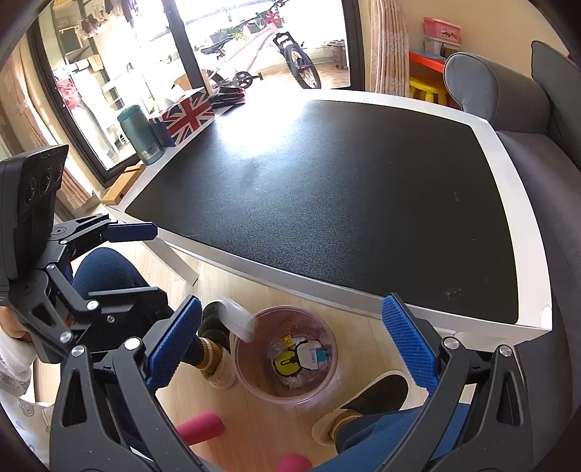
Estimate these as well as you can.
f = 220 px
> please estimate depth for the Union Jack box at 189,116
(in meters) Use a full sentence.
In camera coordinates, the Union Jack box at 189,116 has a depth of 0.474 meters.
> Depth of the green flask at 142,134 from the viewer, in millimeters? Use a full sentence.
The camera is separated from the green flask at 142,134 by 398 millimeters.
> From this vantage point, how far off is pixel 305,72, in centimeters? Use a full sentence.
In camera coordinates, pixel 305,72 has a depth of 144.6 centimeters.
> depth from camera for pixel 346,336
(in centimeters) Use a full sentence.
Seen from the camera, pixel 346,336 lies at a depth of 57.5 centimeters.
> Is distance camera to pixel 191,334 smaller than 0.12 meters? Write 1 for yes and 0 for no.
1
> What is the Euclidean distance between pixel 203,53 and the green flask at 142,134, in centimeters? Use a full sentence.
The straight-line distance between pixel 203,53 and the green flask at 142,134 is 135.7 centimeters.
